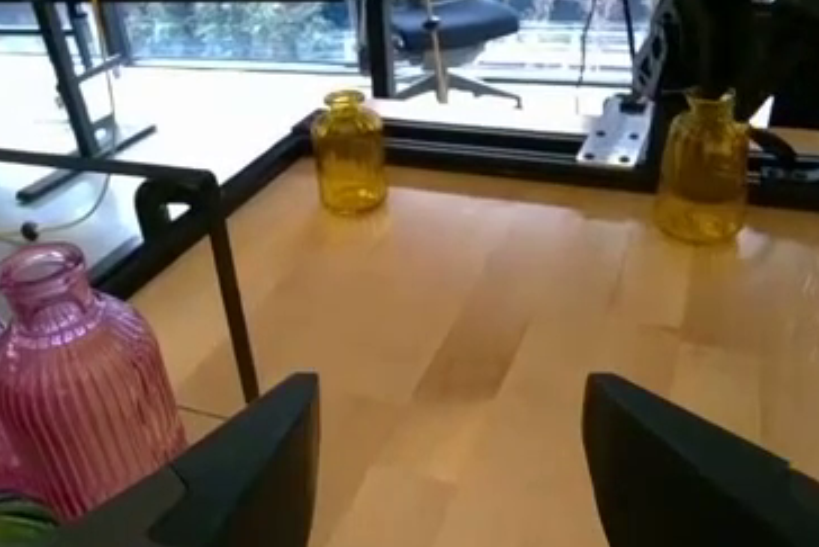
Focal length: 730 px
If I flick the red vase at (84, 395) sideways toward whichever left-or-right border of the image is farthest, does it go left or right? Answer in JSON.
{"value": "right"}

If the goal is to get the red vase farther from the photo's vertical midline, should I tap its right or left side? Answer in JSON.
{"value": "right"}

